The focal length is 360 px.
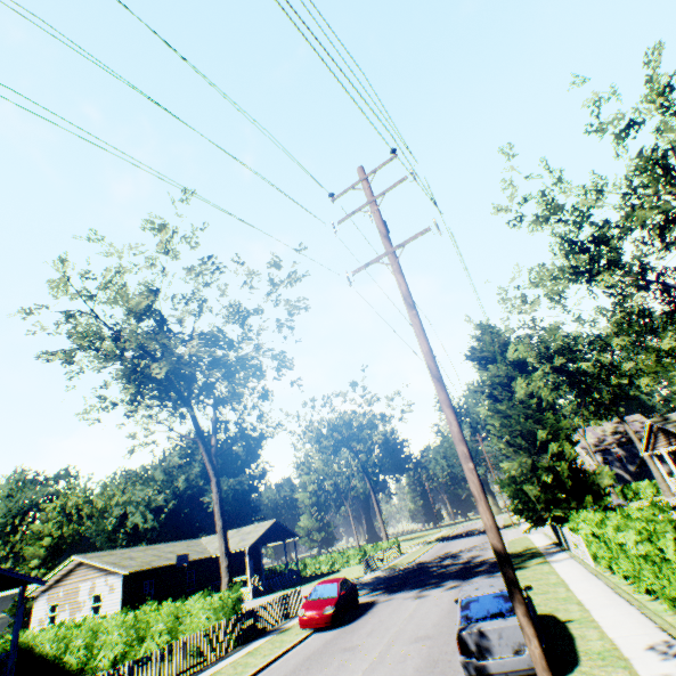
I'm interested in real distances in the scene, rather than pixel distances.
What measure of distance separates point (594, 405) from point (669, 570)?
44641 mm

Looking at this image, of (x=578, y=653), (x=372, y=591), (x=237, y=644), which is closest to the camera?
(x=578, y=653)

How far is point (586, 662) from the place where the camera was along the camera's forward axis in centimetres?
781

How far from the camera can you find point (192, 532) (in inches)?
2026

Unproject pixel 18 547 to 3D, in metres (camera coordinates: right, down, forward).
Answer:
(-60.81, 40.05, 67.90)

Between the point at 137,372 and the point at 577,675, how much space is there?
22.9 metres

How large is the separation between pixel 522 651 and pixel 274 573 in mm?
49537

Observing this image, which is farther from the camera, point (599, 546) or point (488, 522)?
point (599, 546)

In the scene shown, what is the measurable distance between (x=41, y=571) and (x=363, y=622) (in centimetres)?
8052

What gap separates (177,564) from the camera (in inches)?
1254

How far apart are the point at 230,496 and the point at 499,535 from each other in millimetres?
52530

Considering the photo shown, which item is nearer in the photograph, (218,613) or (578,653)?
(578,653)

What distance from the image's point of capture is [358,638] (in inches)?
540

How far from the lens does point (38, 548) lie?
218 ft

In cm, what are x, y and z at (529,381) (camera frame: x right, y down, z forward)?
(1411, 325, 2709)

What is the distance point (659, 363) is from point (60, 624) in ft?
194

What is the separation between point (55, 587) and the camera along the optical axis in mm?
30841

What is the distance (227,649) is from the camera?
52.3 feet

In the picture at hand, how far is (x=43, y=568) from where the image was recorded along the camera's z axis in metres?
66.7

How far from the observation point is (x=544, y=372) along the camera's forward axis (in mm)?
47368

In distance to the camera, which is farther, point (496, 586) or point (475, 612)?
point (496, 586)

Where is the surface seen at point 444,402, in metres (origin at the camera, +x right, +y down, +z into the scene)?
(1.94, 1.21, 6.72)

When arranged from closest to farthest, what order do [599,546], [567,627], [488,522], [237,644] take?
[488,522] → [567,627] → [599,546] → [237,644]
